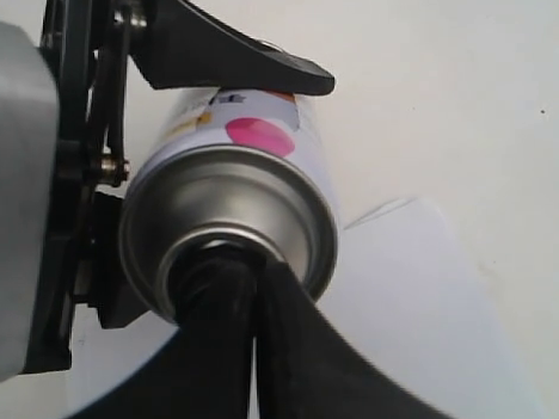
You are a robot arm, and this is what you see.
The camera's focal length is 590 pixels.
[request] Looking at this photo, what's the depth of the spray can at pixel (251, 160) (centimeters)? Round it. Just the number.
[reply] 14
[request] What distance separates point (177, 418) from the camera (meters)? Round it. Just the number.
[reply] 0.06
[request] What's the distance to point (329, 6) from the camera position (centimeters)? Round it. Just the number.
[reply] 42
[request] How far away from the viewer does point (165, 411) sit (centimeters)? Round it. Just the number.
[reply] 7
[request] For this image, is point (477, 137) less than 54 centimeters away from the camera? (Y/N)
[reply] Y.
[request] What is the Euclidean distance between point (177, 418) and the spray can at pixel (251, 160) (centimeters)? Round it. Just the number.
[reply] 8
